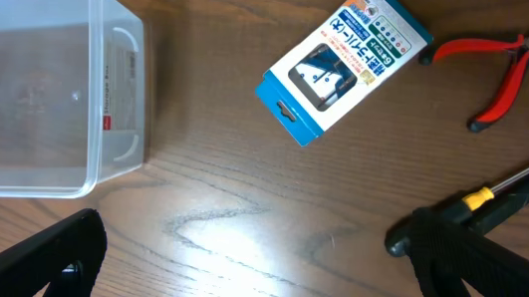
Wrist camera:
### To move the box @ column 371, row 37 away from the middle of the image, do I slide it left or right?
right

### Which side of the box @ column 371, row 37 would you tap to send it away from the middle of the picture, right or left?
left

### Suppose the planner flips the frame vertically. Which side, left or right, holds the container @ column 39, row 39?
left

